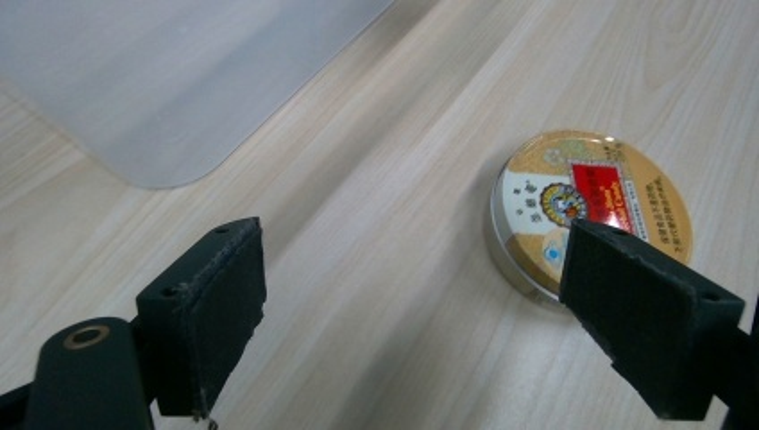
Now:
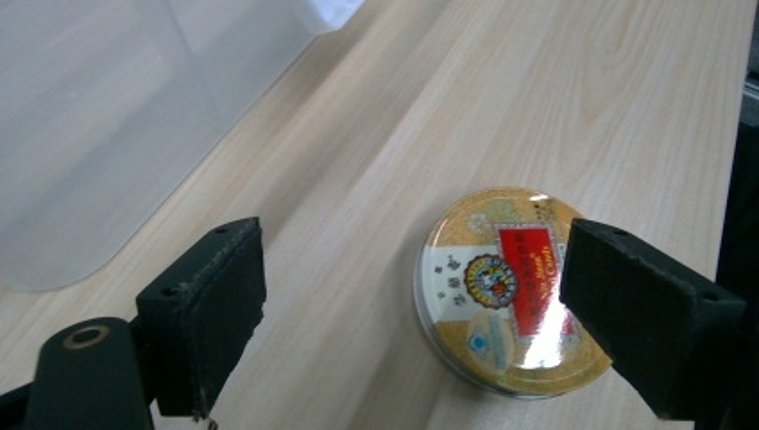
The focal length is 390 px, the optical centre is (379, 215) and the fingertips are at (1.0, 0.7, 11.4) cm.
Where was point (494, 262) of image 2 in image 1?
[567, 190]
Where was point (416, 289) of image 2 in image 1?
[493, 209]
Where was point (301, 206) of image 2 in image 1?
[383, 140]
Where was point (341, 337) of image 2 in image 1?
[412, 259]
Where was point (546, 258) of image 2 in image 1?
[615, 192]
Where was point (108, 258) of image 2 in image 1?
[212, 168]
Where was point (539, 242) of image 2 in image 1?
[609, 178]
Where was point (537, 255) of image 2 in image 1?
[607, 188]
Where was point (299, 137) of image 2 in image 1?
[382, 81]
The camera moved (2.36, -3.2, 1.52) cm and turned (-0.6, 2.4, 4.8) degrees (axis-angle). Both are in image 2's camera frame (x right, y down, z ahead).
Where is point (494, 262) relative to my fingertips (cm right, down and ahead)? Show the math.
In image 1: (567, 190)
Lens distortion: small
With the camera's turn undone = (567, 190) rotated by (0.6, -2.4, -4.8) degrees = (545, 172)
Disparity in y = 172 − 262 = -90 px
Pixels from centre = 172 − 215 = -43 px
Depth = (focal length × move down − pixels from centre × move ahead) ÷ disparity = (390 × (-3.2) − (-43) × 1.52) ÷ (-90) = (-1248 − (-65.36)) ÷ (-90) = -1182.64 ÷ (-90) = 13.1 cm
Right of the camera = (x − centre x) × depth ÷ focal length = (494 − 379) × 13.1 ÷ 390 = 3.9 cm
Down from the camera = (y − centre y) × depth ÷ focal length = (262 − 215) × 13.1 ÷ 390 = 1.6 cm
From the fingertips = (right, down, depth) − fingertips = (3.9, 1.6, 13.1) − (1.0, 0.7, 11.4) = (2.9, 0.9, 1.7) cm
Between the fingers? maybe
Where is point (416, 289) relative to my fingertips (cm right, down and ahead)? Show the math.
In image 1: (493, 209)
Lens distortion: small
With the camera's turn undone = (493, 209) rotated by (0.6, -2.4, -4.8) degrees = (474, 196)
Disparity in y = 196 − 289 = -93 px
Pixels from centre = 196 − 215 = -19 px
Depth = (focal length × move down − pixels from centre × move ahead) ÷ disparity = (390 × (-3.2) − (-19) × 1.52) ÷ (-93) = (-1248 − (-28.88)) ÷ (-93) = -1219.12 ÷ (-93) = 13.1 cm
Right of the camera = (x − centre x) × depth ÷ focal length = (416 − 379) × 13.1 ÷ 390 = 1.2 cm
Down from the camera = (y − centre y) × depth ÷ focal length = (289 − 215) × 13.1 ÷ 390 = 2.5 cm
From the fingertips = (right, down, depth) − fingertips = (1.2, 2.5, 13.1) − (1.0, 0.7, 11.4) = (0.2, 1.8, 1.7) cm
Between the fingers? no
